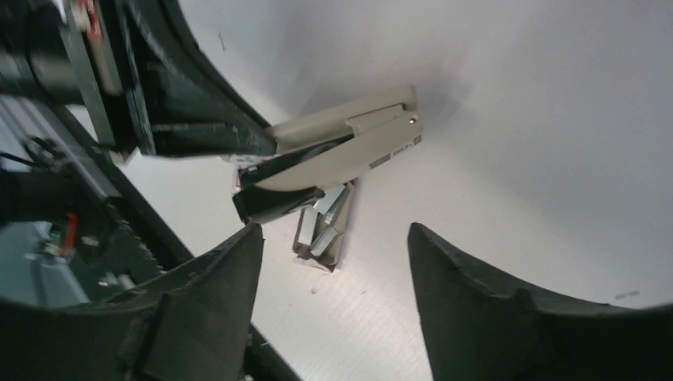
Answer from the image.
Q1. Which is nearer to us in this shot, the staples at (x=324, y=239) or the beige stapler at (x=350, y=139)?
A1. beige stapler

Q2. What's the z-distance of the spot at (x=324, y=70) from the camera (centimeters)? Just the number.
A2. 30.2

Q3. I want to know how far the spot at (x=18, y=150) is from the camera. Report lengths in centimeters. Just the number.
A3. 51.1

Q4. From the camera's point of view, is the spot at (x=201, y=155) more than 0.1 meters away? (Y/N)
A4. Y.

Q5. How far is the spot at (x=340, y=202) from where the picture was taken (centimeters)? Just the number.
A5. 28.7

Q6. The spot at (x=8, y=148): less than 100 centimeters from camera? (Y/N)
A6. Y.

